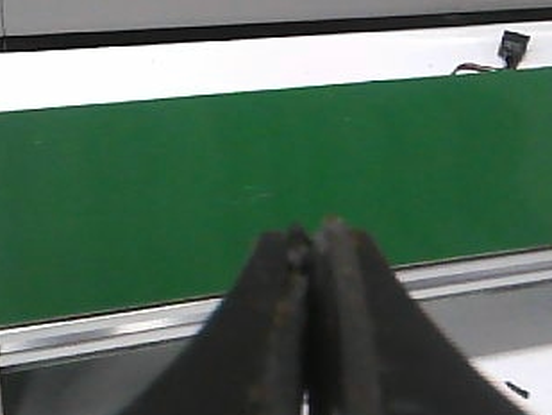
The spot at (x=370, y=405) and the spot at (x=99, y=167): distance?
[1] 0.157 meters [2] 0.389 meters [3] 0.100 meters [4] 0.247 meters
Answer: [2] 0.389 meters
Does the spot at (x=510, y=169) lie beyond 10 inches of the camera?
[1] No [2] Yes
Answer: [2] Yes
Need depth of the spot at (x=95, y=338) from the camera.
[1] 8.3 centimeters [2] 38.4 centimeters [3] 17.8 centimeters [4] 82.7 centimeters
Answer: [2] 38.4 centimeters
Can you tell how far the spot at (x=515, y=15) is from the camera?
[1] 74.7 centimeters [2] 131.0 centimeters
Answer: [1] 74.7 centimeters
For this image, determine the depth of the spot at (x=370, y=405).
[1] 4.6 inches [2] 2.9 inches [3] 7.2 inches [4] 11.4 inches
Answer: [2] 2.9 inches
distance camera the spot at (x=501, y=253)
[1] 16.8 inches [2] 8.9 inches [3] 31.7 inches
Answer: [1] 16.8 inches
